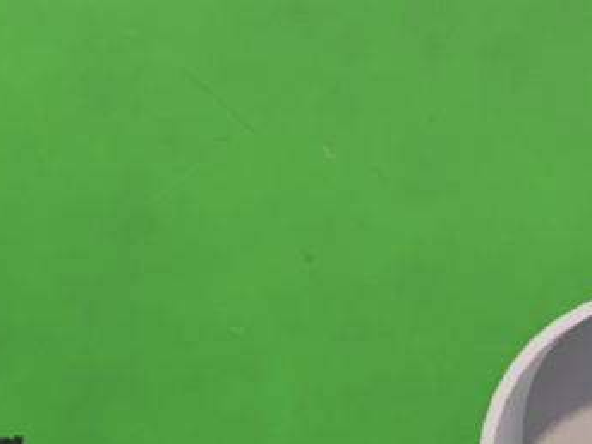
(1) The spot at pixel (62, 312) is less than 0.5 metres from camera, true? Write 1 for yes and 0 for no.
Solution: 1
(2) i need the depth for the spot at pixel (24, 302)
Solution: From where the picture was taken, the spot at pixel (24, 302) is about 0.375 metres away.
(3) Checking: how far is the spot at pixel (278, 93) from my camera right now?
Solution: The z-distance from the camera to the spot at pixel (278, 93) is 0.349 metres.
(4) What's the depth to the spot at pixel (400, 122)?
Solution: In this image, the depth of the spot at pixel (400, 122) is roughly 0.334 metres.
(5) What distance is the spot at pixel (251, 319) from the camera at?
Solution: From the viewpoint of this photo, the spot at pixel (251, 319) is 0.346 metres away.
